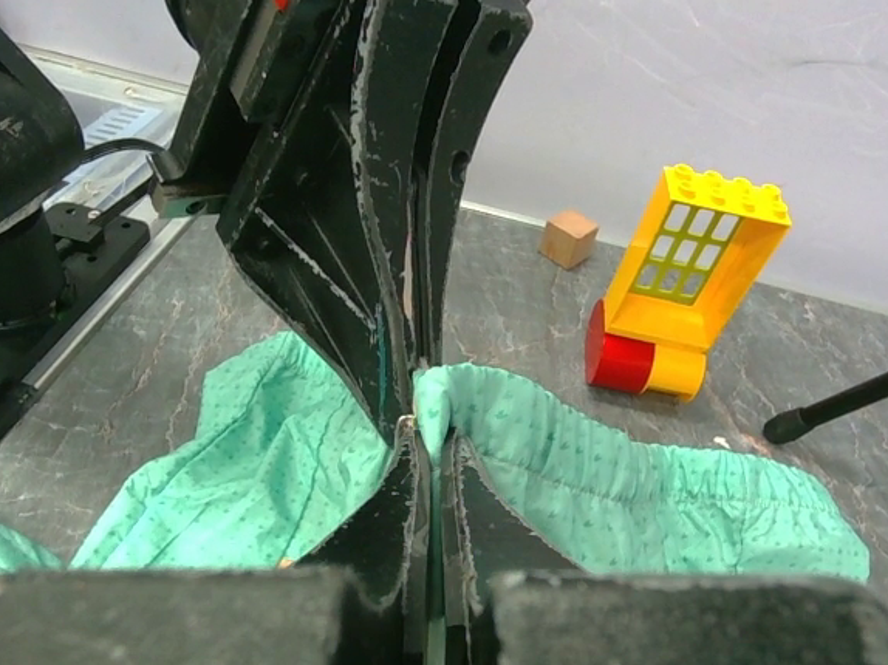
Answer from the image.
**Question:** What's the distance from my viewpoint to the red block at x=619, y=356 in cm?
**Answer:** 40

**Question:** What is the depth value of the wooden cube at x=570, y=231 in cm?
**Answer:** 49

**Question:** Is the wooden cube at x=570, y=231 more than 1.5cm wide, edge to edge? True or false?
**Answer:** true

